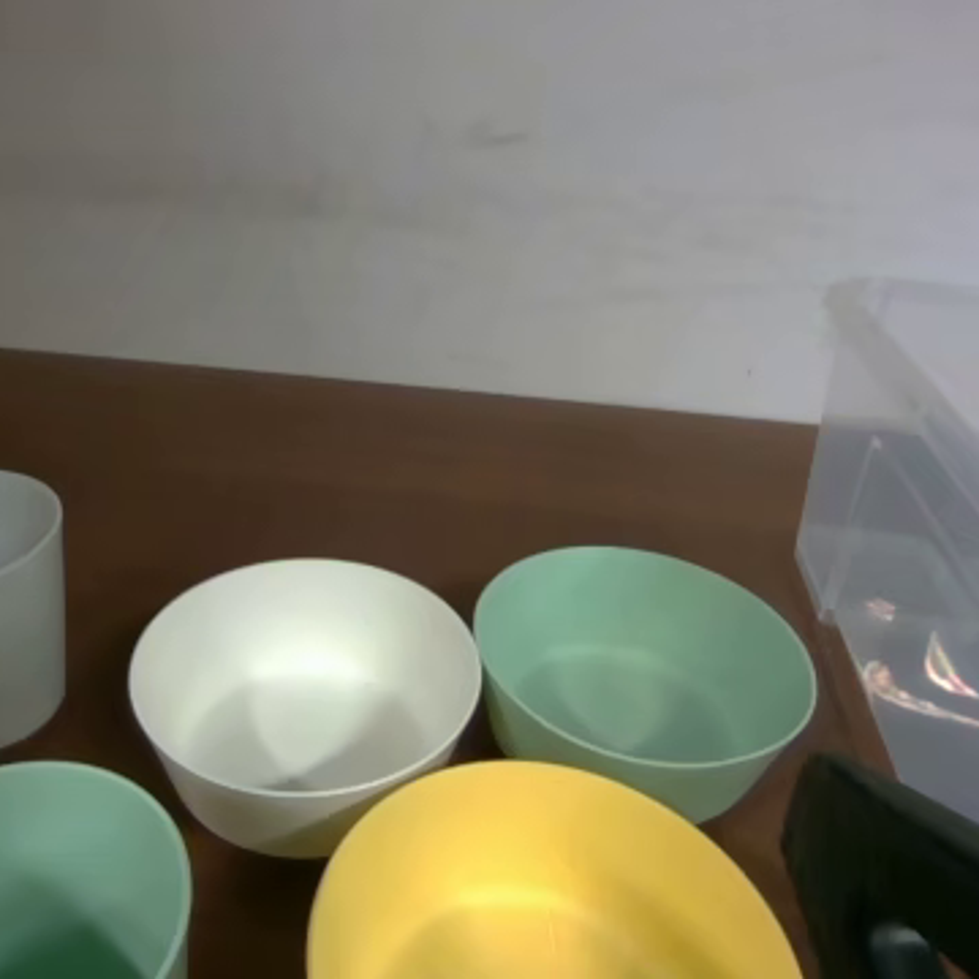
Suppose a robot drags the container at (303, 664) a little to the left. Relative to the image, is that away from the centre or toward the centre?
away from the centre

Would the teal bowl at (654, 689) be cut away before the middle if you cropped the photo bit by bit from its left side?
no

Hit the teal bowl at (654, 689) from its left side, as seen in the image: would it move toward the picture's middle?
no

